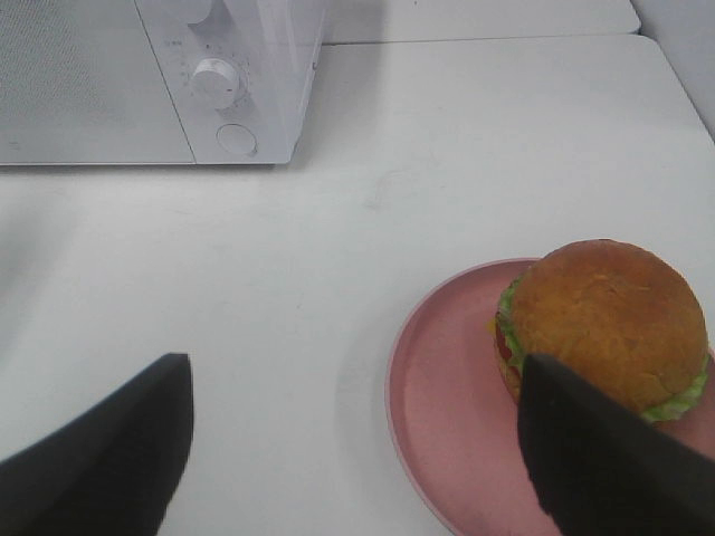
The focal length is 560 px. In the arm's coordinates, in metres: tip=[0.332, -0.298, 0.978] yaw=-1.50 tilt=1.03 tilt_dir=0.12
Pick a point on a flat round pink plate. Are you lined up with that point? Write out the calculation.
Flat round pink plate: pixel (447, 414)
Spot straight below the gripper: below the image
Offset right in the image ≈ 0.046 m
Offset up in the image ≈ 0.087 m
Image right, in the arm's axes = (cos(yaw), sin(yaw)) = (cos(-1.50), sin(-1.50)) = (0.071, -0.997)
Image up, in the arm's axes = (-sin(yaw), cos(yaw)) = (0.997, 0.071)
Move = offset right × image right + offset up × image up = 0.046 × (0.071, -0.997) + 0.087 × (0.997, 0.071) = (0.090, -0.040) m
Target = tip + move = (0.332, -0.298) + (0.090, -0.040) = (0.422, -0.338) m
Length of the move = √(0.090² + (-0.040)²) = 0.098 m
Lined up (within 0.02 m)? 0.098 ≥ 0.02, so no
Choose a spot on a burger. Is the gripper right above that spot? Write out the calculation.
Burger: pixel (609, 324)
Spot straight below the gripper: below the image
Offset right in the image ≈ 0.122 m
Offset up in the image ≈ 0.095 m
Image right, in the arm's axes = (cos(yaw), sin(yaw)) = (cos(-1.50), sin(-1.50)) = (0.071, -0.997)
Image up, in the arm's axes = (-sin(yaw), cos(yaw)) = (0.997, 0.071)
Move = offset right × image right + offset up × image up = 0.122 × (0.071, -0.997) + 0.095 × (0.997, 0.071) = (0.103, -0.115) m
Target = tip + move = (0.332, -0.298) + (0.103, -0.115) = (0.435, -0.413) m
Length of the move = √(0.103² + (-0.115)²) = 0.154 m
Lined up (within 0.02 m)? 0.154 ≥ 0.02, so no
